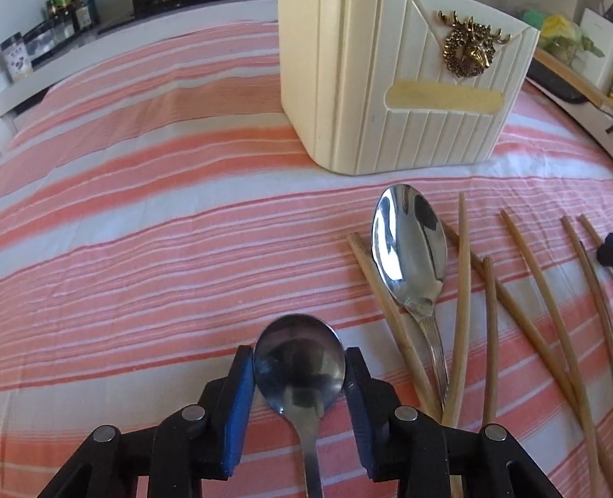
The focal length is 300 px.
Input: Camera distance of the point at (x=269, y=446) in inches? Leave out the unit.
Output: 3.9
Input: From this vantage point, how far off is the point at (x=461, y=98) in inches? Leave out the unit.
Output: 6.1
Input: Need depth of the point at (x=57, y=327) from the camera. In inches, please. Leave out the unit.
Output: 4.7
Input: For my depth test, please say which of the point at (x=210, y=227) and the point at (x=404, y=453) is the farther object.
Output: point at (x=210, y=227)
